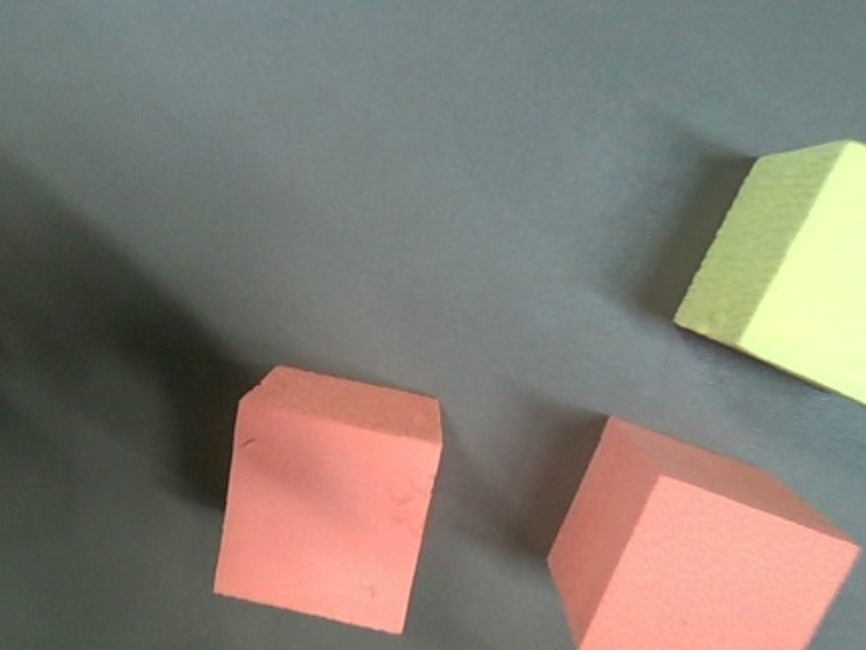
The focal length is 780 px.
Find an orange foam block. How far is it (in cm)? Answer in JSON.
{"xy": [334, 455], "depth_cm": 22.0}
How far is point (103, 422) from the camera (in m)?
0.29
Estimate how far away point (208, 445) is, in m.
0.29
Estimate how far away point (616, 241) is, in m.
0.26
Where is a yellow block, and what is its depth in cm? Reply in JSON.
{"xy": [844, 273], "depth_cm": 20.0}
